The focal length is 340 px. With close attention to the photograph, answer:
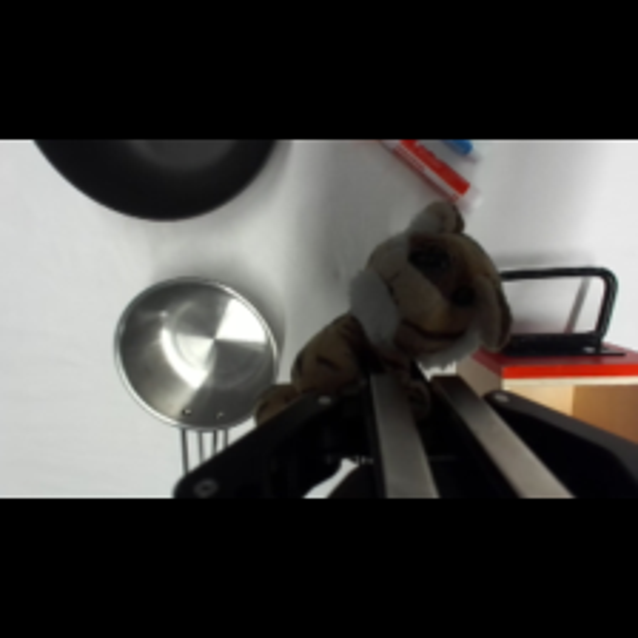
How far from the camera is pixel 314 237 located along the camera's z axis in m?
0.301

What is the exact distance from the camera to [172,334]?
32.5cm

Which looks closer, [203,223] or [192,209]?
[192,209]

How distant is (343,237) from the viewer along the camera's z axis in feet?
0.986

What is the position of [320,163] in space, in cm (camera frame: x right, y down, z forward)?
(0.0, -13.2, 28.3)

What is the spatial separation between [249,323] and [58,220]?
0.607 feet

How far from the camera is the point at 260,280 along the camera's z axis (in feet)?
1.025

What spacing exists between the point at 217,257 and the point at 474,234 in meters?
0.226

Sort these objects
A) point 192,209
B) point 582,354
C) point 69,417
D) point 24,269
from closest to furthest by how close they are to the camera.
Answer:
point 192,209
point 582,354
point 24,269
point 69,417

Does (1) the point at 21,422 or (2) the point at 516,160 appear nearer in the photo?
(2) the point at 516,160

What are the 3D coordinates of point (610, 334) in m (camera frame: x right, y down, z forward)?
(0.273, 0.011, 0.323)

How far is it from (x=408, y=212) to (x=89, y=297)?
29.8 centimetres

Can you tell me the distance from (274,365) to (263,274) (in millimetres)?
84

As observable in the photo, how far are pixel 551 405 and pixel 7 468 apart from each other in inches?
22.54

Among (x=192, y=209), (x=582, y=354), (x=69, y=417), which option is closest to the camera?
(x=192, y=209)

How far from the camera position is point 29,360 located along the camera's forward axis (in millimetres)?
337

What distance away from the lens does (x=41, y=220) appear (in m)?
0.298

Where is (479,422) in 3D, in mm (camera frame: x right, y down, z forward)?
(42, 26, 91)

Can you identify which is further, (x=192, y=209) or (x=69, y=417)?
(x=69, y=417)

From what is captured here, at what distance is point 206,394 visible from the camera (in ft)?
1.097

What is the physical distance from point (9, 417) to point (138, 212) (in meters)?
0.286

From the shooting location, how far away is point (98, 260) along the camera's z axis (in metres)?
0.308

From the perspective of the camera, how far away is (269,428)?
0.323 ft
